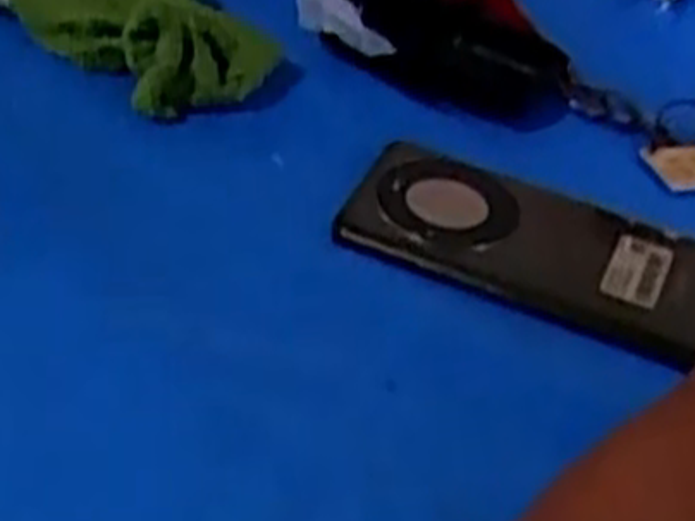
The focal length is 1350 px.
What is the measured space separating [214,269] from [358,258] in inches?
2.20

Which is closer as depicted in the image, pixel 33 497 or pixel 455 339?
pixel 33 497

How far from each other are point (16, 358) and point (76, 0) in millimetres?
212

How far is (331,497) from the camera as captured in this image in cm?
42.8

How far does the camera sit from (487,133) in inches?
23.74

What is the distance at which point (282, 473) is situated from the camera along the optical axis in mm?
433

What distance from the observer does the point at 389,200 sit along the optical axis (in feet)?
1.762

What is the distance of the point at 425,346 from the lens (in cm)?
48.7

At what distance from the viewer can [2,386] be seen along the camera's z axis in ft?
1.437

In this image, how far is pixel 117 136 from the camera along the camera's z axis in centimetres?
55.5

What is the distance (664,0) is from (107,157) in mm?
326

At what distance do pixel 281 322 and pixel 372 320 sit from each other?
33 mm

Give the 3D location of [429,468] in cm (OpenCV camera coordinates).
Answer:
(2.6, 6.7, 44.5)

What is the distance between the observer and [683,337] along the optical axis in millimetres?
504

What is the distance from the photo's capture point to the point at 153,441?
435 mm

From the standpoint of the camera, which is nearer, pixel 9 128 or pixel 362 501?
pixel 362 501

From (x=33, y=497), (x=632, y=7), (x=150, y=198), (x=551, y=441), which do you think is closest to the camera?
(x=33, y=497)

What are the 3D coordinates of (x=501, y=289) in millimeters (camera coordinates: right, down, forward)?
(56, 11, 517)

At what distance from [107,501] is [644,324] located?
0.692 ft

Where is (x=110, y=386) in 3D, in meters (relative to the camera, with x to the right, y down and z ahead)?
(-0.079, 0.042, 0.448)

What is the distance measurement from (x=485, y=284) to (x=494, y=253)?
1.4 centimetres

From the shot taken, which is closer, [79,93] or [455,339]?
[455,339]

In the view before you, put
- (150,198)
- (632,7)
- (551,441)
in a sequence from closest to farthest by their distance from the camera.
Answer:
(551,441) < (150,198) < (632,7)
